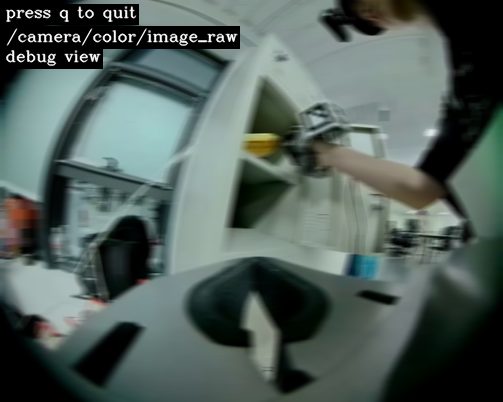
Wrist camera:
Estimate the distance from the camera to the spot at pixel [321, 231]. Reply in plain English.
Around 0.310 m.
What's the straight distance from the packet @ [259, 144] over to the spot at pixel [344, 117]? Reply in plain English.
0.217 m or so.
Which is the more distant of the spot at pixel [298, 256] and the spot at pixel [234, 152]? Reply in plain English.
It would be the spot at pixel [298, 256].
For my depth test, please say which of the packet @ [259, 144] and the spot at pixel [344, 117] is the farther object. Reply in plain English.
The packet @ [259, 144].
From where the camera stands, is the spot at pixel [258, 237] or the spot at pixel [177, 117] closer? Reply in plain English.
The spot at pixel [258, 237] sits closer.
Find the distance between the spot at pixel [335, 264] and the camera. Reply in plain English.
I'd say 0.735 m.
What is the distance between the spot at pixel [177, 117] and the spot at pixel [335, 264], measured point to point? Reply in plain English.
They're about 1.617 m apart.
